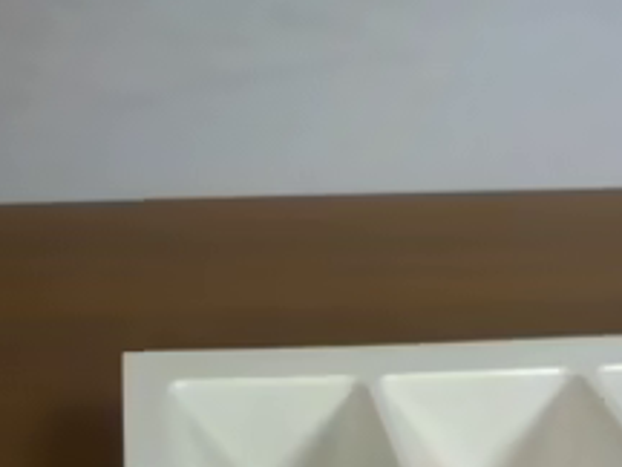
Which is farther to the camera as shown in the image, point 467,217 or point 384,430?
point 467,217

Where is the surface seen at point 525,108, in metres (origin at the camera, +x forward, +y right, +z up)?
(0.644, 0.134, 0.079)

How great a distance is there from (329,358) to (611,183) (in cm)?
37.1

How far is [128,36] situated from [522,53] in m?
0.247

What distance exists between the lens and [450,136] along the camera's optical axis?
64.3 cm

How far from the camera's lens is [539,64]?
2.080 ft

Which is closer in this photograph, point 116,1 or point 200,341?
point 200,341

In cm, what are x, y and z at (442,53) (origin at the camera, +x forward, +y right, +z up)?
(62.0, 7.8, 11.1)

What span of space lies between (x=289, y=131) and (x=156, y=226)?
0.108m

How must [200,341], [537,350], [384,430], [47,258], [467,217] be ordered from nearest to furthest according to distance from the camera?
[384,430] < [537,350] < [200,341] < [47,258] < [467,217]

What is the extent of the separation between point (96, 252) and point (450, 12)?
0.262m

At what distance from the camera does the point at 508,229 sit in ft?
1.994

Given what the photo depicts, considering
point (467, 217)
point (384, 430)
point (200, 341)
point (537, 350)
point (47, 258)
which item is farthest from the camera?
point (467, 217)

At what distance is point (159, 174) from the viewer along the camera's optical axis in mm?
615

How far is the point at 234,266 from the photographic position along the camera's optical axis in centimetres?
53.9

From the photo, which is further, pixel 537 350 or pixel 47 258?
pixel 47 258

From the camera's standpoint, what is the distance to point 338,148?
0.631 m

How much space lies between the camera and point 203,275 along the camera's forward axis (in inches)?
20.84

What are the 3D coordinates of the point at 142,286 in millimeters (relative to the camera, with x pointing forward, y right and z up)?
(511, -94, -29)

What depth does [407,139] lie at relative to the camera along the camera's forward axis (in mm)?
638

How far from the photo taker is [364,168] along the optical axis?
0.640m

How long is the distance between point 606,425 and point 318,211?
0.968ft

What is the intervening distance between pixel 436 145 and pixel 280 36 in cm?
12.7
